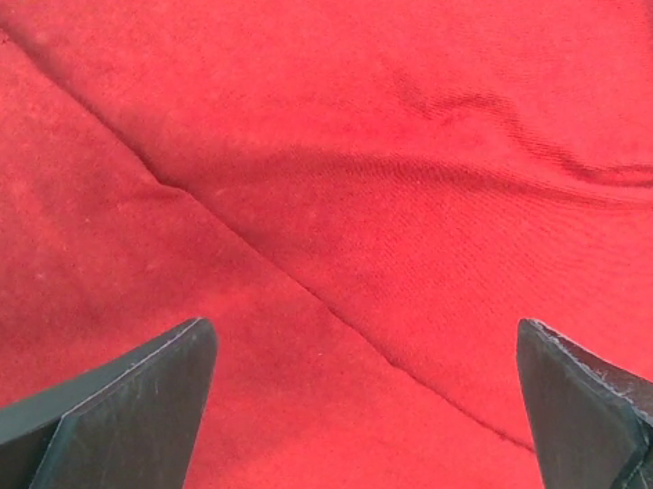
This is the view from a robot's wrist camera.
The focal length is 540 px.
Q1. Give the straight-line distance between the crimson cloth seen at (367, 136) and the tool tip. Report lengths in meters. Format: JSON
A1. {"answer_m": 0.109}

